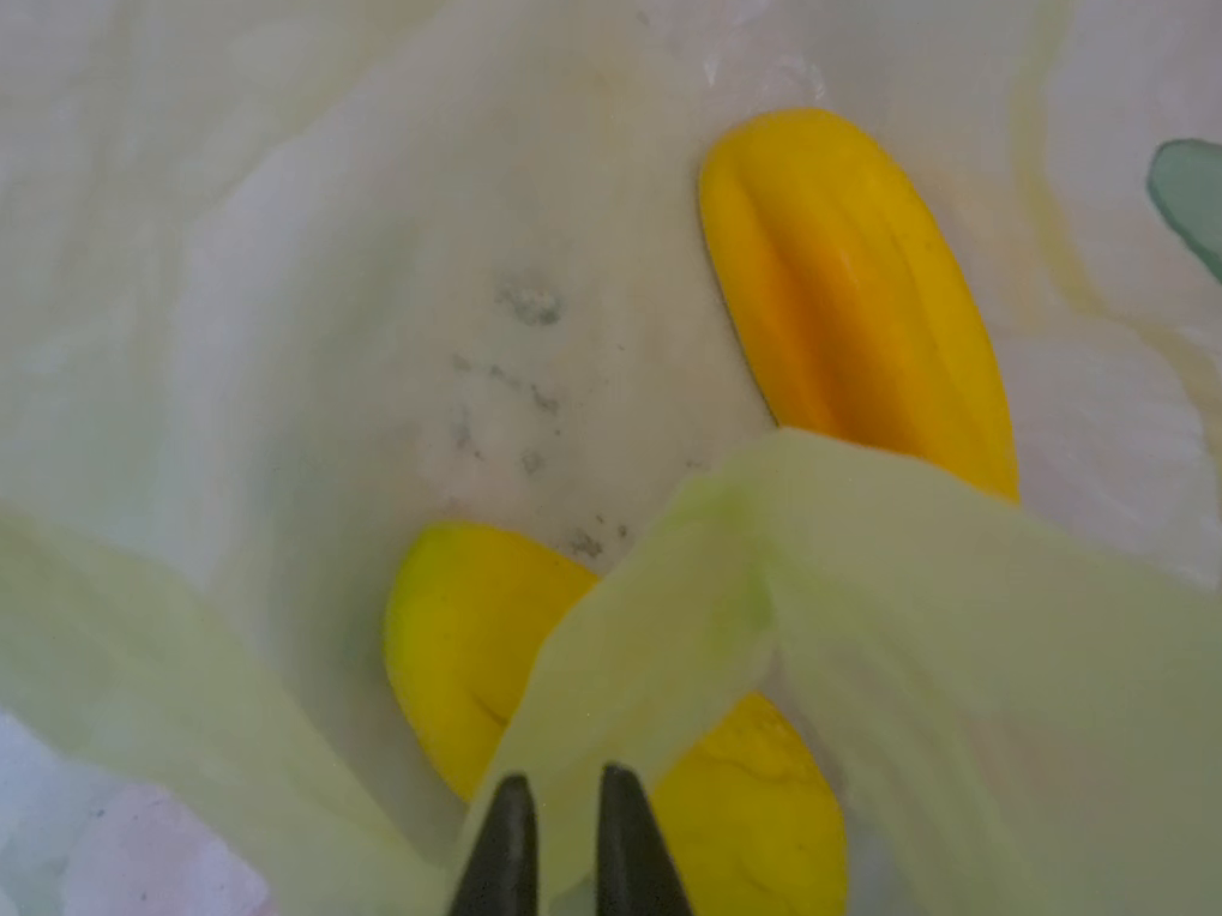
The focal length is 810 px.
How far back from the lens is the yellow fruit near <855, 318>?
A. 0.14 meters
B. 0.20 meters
B
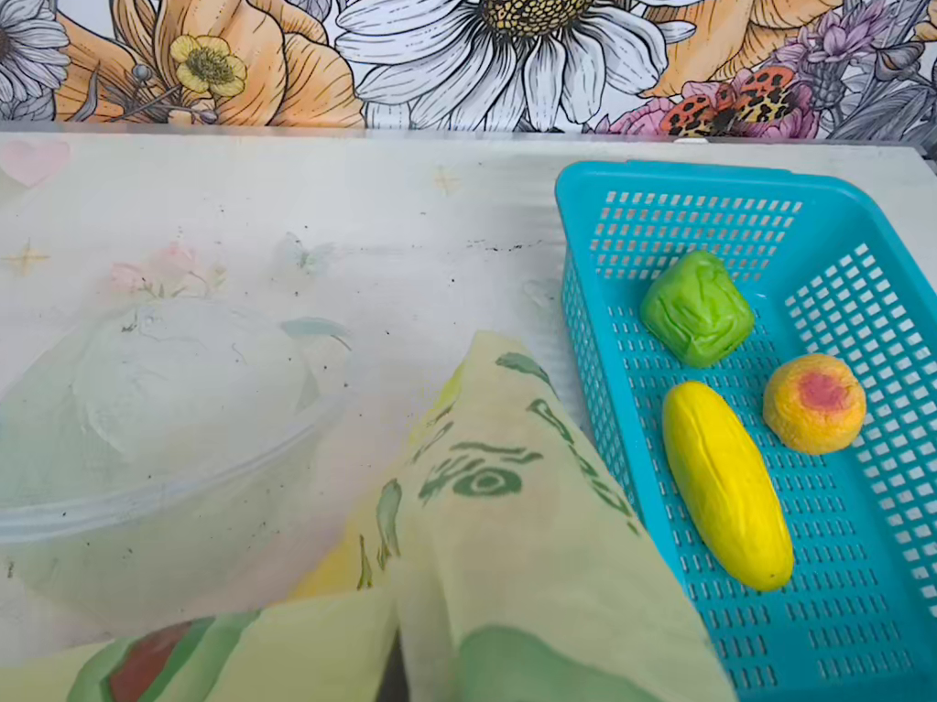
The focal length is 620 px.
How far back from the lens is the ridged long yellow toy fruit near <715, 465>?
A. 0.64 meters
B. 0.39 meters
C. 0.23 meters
B
